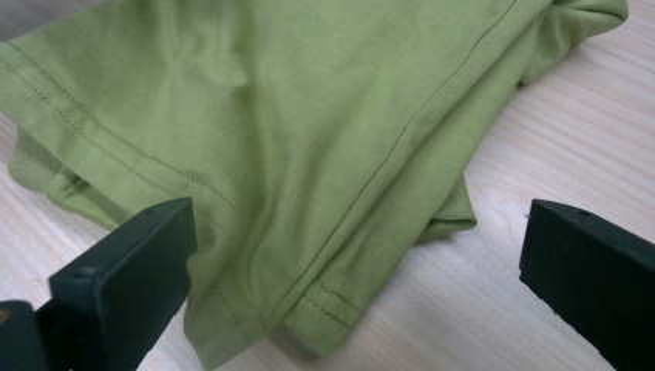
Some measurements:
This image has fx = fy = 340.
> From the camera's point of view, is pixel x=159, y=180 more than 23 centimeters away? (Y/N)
N
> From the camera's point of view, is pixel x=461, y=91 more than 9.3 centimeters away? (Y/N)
Y
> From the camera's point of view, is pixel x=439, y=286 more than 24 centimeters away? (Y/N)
N
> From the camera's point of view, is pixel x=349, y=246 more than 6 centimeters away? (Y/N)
Y
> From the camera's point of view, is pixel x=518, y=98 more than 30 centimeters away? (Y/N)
N
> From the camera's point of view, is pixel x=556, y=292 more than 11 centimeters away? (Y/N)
N
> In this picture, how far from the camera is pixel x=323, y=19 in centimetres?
15.6 centimeters
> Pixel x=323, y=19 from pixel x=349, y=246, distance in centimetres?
10.8 centimeters
